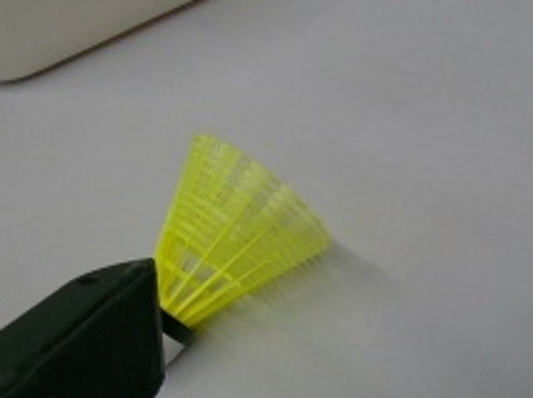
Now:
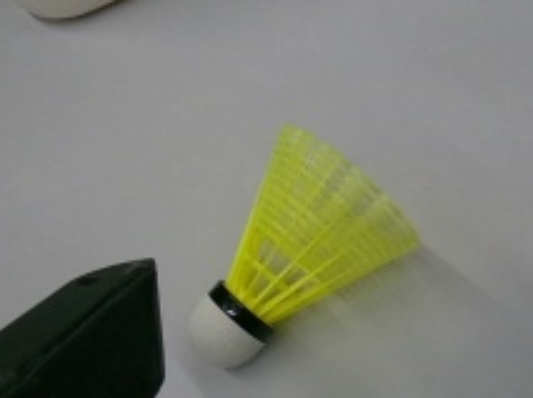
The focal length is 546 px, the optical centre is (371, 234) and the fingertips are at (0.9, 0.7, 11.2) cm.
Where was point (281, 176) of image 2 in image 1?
[189, 179]
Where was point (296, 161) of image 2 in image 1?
[200, 162]
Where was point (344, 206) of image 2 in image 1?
[247, 200]
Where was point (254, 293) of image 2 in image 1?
[167, 293]
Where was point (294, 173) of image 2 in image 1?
[199, 174]
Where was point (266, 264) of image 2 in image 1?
[179, 264]
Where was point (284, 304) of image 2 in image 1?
[198, 303]
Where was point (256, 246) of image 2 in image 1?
[168, 247]
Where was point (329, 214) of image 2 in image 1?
[233, 208]
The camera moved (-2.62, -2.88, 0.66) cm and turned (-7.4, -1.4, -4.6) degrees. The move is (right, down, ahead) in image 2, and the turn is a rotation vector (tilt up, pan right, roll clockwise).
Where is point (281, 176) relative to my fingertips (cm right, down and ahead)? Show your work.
Same point in image 1: (189, 179)
Lens distortion: small
Corrected for the turn = (189, 179) rotated by (7.4, 1.4, 4.6) degrees = (208, 93)
Disparity in y = 93 - 176 = -83 px
Pixels from centre = 93 - 234 = -141 px
Depth = (focal length × move down - pixels from centre × move ahead) / disparity = (546 × (-2.88) - (-141) × 0.66) / (-83) = (-1572.48 - (-93.06)) / (-83) = -1479.42 / (-83) = 17.8 cm
Right of the camera = (x - centre x) × depth / focal length = (281 - 371) × 17.8 / 546 = -2.9 cm
Down from the camera = (y - centre y) × depth / focal length = (176 - 234) × 17.8 / 546 = -1.9 cm
Offset = (right, down, depth) - fingertips = (-2.9, -1.9, 17.8) - (0.9, 0.7, 11.2) = (-3.8, -2.6, 6.6) cm
Between the fingers? no
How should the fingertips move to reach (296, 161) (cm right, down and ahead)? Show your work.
Same point in image 1: (200, 162)
Lens distortion: small
Corrected for the turn = (200, 162) rotated by (7.4, 1.4, 4.6) degrees = (219, 76)
Disparity in y = 76 - 161 = -85 px
Pixels from centre = 76 - 234 = -158 px
Depth = (focal length × move down - pixels from centre × move ahead) / disparity = (546 × (-2.88) - (-158) × 0.66) / (-85) = (-1572.48 - (-104.28)) / (-85) = -1468.2 / (-85) = 17.3 cm
Right of the camera = (x - centre x) × depth / focal length = (296 - 371) × 17.3 / 546 = -2.4 cm
Down from the camera = (y - centre y) × depth / focal length = (161 - 234) × 17.3 / 546 = -2.3 cm
Offset = (right, down, depth) - fingertips = (-2.4, -2.3, 17.3) - (0.9, 0.7, 11.2) = (-3.3, -3.0, 6.1) cm
Between the fingers? no
